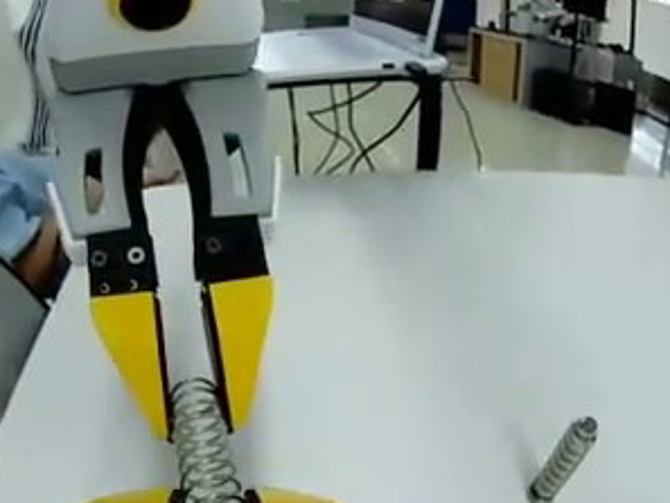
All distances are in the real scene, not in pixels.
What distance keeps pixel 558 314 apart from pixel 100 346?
0.345m

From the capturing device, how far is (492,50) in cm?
474.5

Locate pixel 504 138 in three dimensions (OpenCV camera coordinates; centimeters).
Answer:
(138.4, -88.4, 358.2)

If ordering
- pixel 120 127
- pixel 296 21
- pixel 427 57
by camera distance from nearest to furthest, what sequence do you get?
1. pixel 120 127
2. pixel 427 57
3. pixel 296 21

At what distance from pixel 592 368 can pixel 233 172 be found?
11.14 inches

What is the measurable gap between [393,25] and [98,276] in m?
0.520

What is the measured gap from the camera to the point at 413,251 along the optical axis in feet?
1.393

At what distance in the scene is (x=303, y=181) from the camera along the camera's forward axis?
552 mm

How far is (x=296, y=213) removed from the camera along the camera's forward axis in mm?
479

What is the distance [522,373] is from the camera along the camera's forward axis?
0.295 meters

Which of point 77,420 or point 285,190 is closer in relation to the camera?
point 77,420

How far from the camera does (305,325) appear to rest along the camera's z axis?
1.072 feet

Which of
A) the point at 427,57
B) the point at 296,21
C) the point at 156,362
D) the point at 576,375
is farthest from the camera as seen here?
the point at 296,21

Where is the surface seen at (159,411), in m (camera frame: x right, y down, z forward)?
(-0.050, 0.048, 0.128)

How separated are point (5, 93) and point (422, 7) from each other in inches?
16.31

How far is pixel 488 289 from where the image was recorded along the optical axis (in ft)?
1.237

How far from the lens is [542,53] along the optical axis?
4.326 m

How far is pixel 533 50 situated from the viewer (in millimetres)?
4325

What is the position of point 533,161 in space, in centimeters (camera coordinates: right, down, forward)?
(143.3, -63.1, 314.4)

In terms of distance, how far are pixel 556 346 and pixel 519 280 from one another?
83 millimetres

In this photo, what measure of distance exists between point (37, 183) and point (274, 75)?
1.285 feet

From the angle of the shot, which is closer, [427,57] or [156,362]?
[156,362]
